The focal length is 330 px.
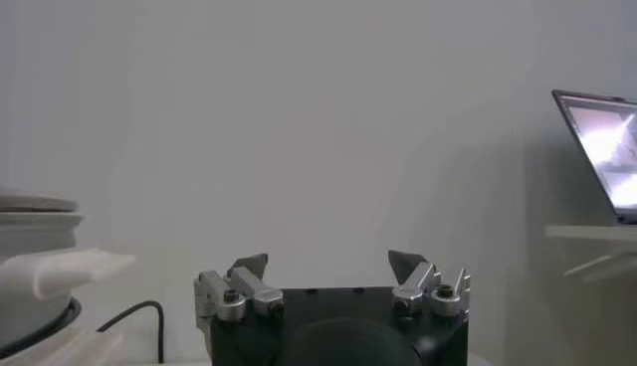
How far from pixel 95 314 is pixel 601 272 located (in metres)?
0.751

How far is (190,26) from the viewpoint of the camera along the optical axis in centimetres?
54.5

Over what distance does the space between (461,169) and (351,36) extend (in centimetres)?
31.9

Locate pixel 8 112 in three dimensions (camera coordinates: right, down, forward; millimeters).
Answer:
(-477, -112, 498)

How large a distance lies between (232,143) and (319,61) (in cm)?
21.3

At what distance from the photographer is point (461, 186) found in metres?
0.617

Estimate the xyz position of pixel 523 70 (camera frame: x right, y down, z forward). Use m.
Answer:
(0.408, -0.237, 0.665)

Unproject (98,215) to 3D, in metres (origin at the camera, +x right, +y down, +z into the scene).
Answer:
(-0.346, 0.044, 0.506)

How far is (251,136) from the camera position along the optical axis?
55.4cm

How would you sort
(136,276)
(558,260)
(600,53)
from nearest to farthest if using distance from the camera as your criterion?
(136,276) < (558,260) < (600,53)

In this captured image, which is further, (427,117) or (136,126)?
(427,117)

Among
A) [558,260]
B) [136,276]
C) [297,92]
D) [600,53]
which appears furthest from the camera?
[600,53]

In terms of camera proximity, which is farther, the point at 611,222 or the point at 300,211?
the point at 611,222

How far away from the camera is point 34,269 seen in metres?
0.180

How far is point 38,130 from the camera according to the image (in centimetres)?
50.2

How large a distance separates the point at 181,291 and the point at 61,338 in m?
0.318

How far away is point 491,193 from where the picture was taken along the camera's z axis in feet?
2.051

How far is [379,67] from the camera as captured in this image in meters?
0.605

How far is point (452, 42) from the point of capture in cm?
63.9

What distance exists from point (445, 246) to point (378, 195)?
0.155 metres

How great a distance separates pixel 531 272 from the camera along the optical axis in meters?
0.621

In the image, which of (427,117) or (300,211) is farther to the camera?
(427,117)

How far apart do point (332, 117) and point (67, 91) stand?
1.393 feet
